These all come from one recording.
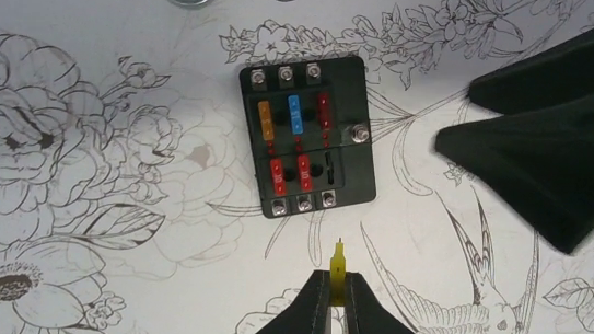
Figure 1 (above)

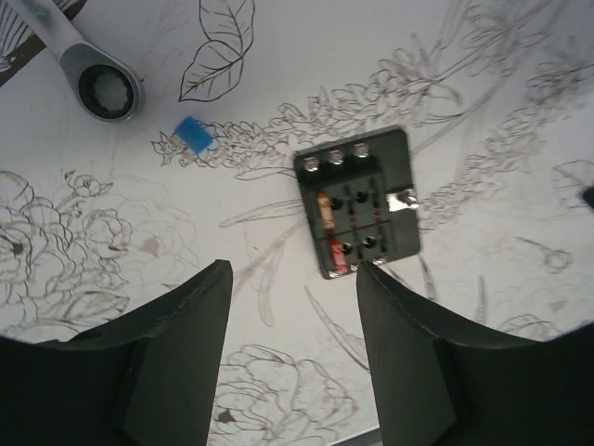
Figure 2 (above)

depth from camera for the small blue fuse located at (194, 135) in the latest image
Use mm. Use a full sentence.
From the look of it, the small blue fuse located at (194, 135) in the latest image is 203 mm from the camera.
